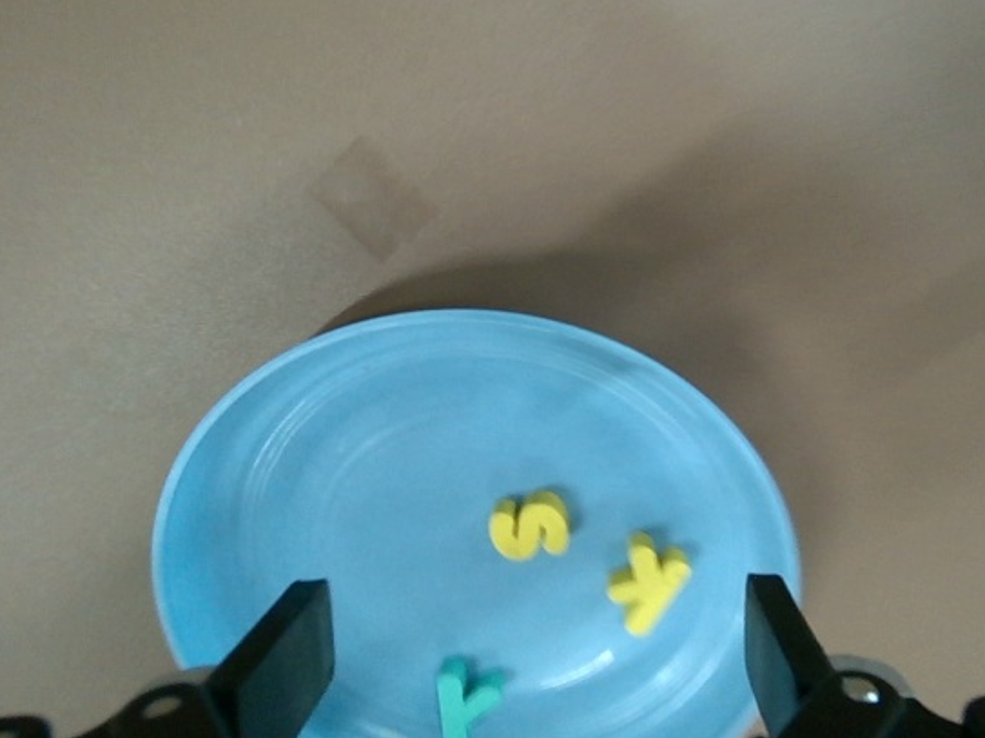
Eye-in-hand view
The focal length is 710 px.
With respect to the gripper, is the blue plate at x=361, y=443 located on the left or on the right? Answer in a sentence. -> From the hand's current position, the blue plate is to the left.
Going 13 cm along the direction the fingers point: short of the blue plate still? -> no
